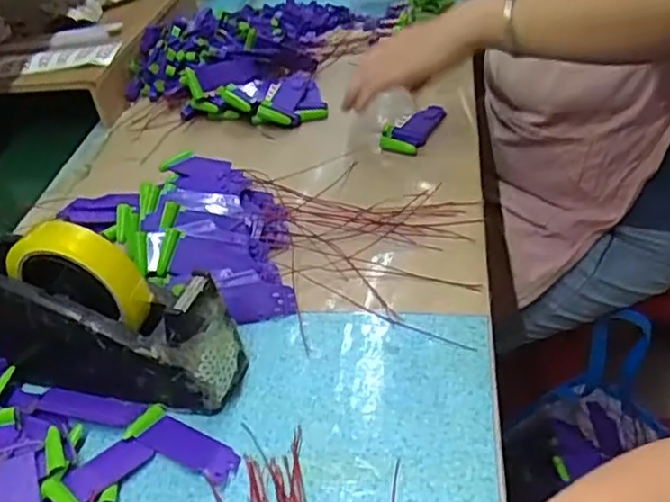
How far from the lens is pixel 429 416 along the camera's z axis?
0.429m

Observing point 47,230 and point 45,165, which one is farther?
point 45,165

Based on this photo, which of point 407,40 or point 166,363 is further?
point 407,40

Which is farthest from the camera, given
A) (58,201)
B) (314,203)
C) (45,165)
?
(45,165)

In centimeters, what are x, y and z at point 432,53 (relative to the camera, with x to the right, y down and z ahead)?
(8.7, -17.7, 60.9)

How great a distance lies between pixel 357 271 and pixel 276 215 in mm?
91

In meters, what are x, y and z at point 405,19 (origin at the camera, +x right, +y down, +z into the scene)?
(0.085, -0.281, 0.822)

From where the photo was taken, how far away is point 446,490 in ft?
1.271

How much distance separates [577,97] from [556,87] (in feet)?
0.081

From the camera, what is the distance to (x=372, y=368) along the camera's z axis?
0.461m

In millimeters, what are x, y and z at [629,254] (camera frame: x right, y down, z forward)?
(342, 4, 800)

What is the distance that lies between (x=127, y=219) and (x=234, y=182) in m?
0.100

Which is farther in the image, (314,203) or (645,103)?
(645,103)

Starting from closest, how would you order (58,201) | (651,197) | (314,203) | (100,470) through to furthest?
1. (100,470)
2. (314,203)
3. (58,201)
4. (651,197)

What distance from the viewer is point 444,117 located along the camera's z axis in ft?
2.340

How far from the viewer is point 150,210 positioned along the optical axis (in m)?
0.553

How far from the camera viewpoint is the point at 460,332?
0.479 meters

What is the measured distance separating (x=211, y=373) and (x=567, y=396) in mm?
656

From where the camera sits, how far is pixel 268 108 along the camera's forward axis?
2.430 feet

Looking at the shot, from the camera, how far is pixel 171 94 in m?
0.815

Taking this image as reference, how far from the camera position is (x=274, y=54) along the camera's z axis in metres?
0.808

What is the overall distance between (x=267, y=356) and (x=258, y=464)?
9.3cm

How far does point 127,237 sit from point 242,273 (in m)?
0.110
